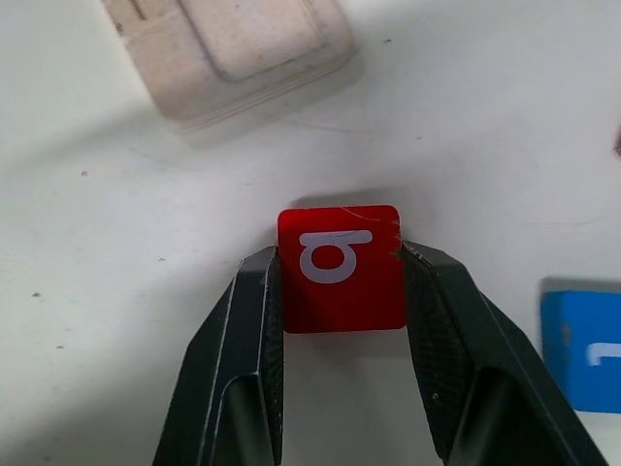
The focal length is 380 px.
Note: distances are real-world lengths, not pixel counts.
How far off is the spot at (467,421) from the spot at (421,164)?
Approximately 3.1 in
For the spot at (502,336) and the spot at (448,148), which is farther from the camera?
The spot at (448,148)
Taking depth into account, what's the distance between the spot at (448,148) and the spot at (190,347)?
Approximately 3.9 in
